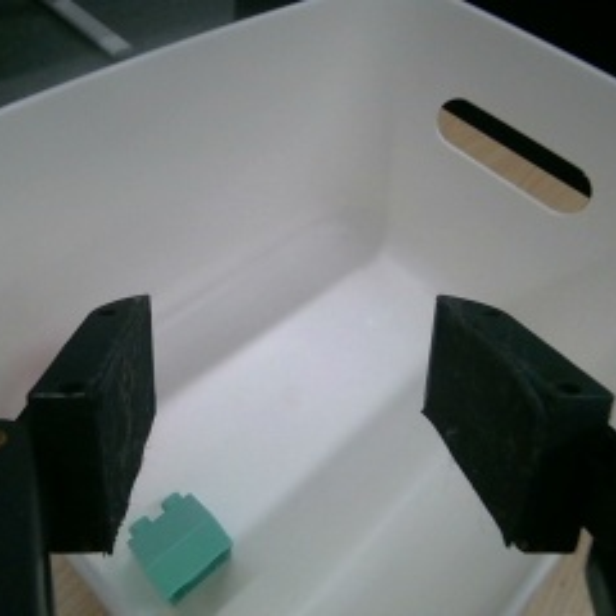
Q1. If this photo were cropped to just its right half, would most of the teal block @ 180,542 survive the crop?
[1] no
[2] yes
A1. [1] no

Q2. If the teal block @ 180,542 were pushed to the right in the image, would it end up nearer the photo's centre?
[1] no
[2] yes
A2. [2] yes

